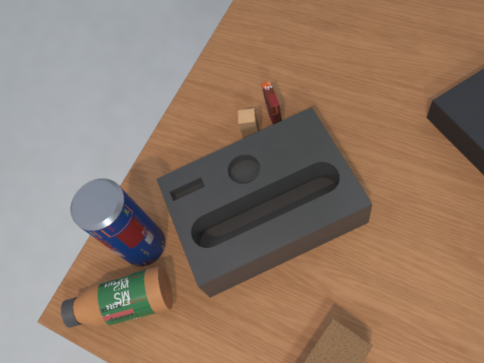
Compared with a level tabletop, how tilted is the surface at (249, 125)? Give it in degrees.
89

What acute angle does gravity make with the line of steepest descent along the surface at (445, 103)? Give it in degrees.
90

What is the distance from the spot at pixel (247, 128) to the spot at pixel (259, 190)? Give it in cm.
9

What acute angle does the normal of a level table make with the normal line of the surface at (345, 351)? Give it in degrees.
0

